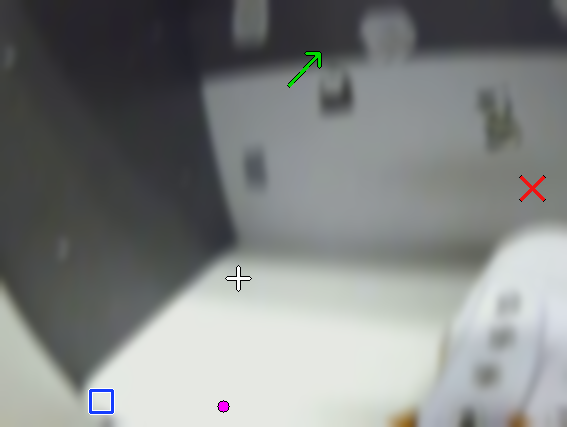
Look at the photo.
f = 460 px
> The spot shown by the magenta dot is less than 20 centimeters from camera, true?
Nope
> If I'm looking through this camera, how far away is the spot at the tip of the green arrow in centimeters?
39 centimeters
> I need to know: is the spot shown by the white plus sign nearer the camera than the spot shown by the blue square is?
Nope
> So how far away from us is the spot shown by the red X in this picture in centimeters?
35 centimeters
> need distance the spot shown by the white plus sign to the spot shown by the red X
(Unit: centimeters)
31 centimeters
